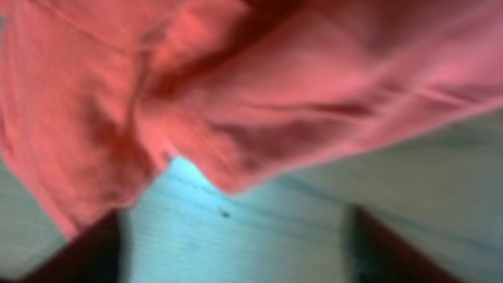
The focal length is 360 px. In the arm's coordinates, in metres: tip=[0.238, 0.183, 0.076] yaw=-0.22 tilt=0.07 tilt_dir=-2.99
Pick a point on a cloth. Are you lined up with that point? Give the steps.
Cloth: at (253, 37)
Where the gripper would land: (245, 105)
Gap right in the image ≈ 0.003 m
Gap up in the image ≈ 0.028 m
Image right, in the arm's axes = (cos(yaw), sin(yaw)) = (cos(-0.22), sin(-0.22)) = (0.976, -0.218)
Image up, in the arm's axes = (-sin(yaw), cos(yaw)) = (0.218, 0.976)
Move = gap right × image right + gap up × image up = 0.003 × (0.976, -0.218) + 0.028 × (0.218, 0.976) = (0.009, 0.027) m
New position = tip + move = (0.238, 0.183) + (0.009, 0.027) = (0.247, 0.210) m
Distance to move = √(0.009² + 0.027²) = 0.028 m
Lined up (within 0.02 m)? 0.028 ≥ 0.02, so no
